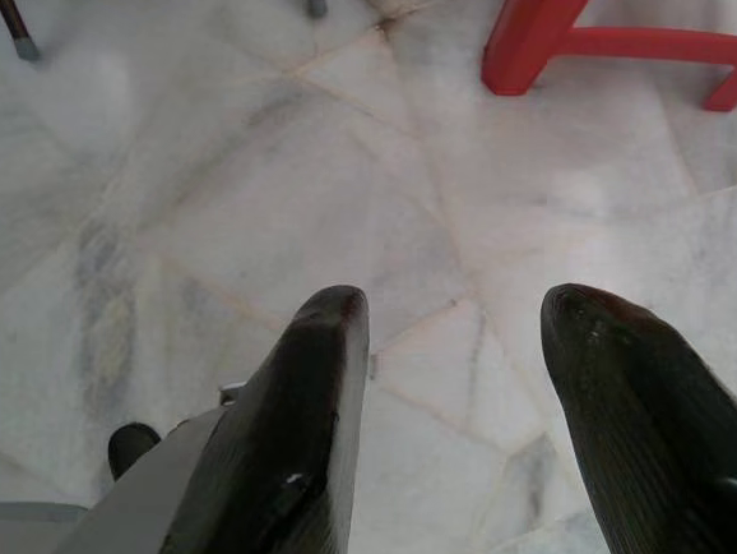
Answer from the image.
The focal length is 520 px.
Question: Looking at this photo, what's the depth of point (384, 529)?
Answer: 26.5 inches

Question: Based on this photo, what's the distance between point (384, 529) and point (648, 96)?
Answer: 27.1 inches

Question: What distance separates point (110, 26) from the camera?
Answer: 29.4 inches

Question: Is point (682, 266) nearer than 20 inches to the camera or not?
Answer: nope

